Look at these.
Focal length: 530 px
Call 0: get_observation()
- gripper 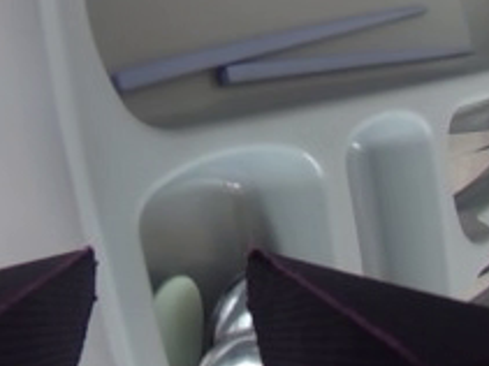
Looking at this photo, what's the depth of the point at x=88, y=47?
12.4 cm.
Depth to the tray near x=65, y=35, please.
12.1 cm.
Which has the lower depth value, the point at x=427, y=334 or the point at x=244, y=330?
The point at x=427, y=334.
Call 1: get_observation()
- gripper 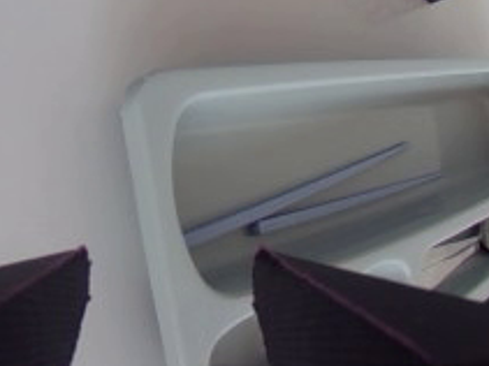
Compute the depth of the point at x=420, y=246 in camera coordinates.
24.3 cm.
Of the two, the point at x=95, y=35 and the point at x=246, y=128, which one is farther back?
The point at x=246, y=128.
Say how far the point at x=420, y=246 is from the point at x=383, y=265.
2.6 cm.
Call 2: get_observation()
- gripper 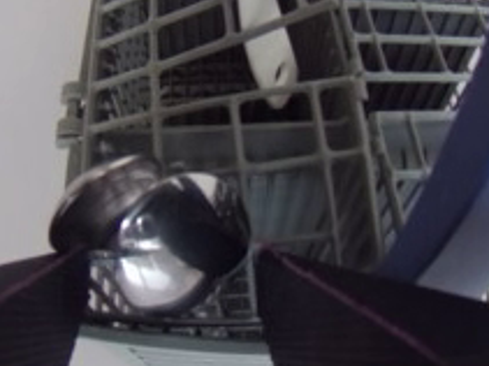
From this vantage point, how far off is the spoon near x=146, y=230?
11.9 cm.
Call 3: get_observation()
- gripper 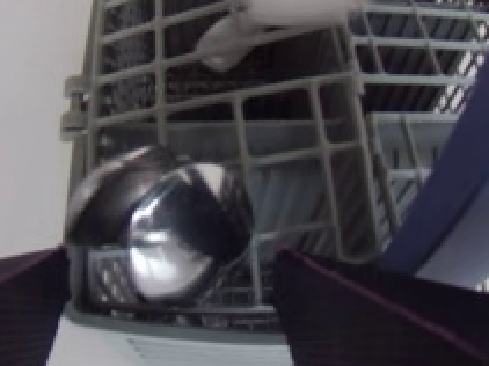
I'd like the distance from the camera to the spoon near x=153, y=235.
11.3 cm.
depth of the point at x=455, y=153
7.3 cm.
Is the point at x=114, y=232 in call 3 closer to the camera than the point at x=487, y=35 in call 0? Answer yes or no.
Yes.
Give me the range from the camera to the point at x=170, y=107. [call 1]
17.7 cm.
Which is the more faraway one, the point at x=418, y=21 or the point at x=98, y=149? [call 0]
The point at x=418, y=21.
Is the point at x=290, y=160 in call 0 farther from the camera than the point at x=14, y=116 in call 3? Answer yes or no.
No.
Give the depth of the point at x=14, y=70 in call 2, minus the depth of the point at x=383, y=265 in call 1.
6.0 cm.
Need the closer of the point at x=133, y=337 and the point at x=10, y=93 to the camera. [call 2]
The point at x=133, y=337.
